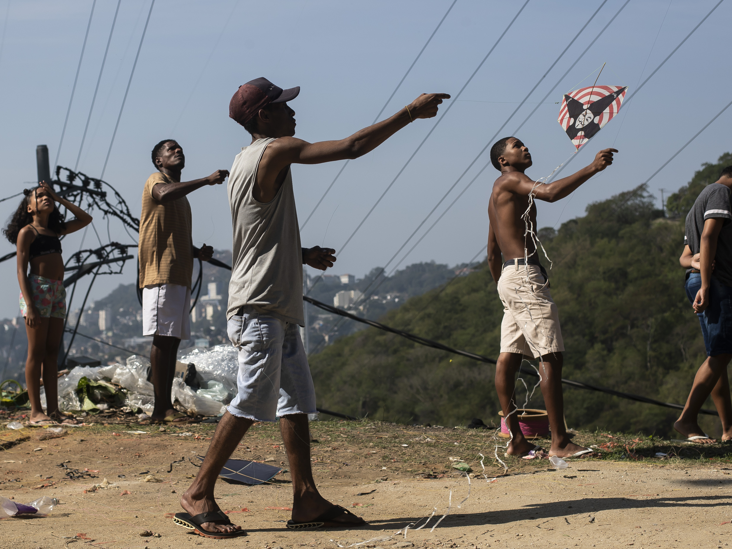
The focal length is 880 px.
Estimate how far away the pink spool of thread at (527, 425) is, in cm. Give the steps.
Opposite edges: (499, 424), (549, 423)
Actual size ≈ 34.5 cm
Size in pixels = √((549 − 499)² + (424 − 423)²) = 50 px
Depth = focal length × actual size ÷ size in pixels = 880 × 34.5 ÷ 50 = 607.2 cm
